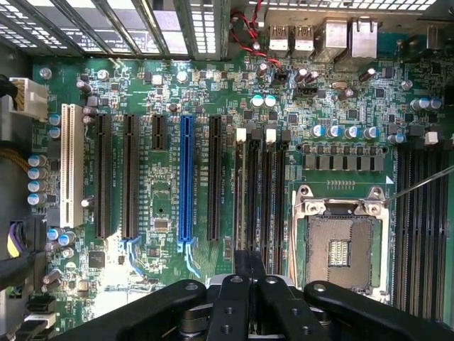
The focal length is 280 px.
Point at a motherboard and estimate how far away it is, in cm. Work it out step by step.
Location: (179, 165)
Edge pixels: (30, 195), (395, 188)
Size in pixels = √((395 - 30)² + (195 - 188)²) = 365 px
True size ≈ 27.0 cm
Depth = focal length · true size / size in pixels = 280 · 27.0 / 365 = 20.7 cm
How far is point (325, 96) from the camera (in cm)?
21.0
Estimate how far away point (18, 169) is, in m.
0.199
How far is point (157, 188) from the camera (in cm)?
20.9
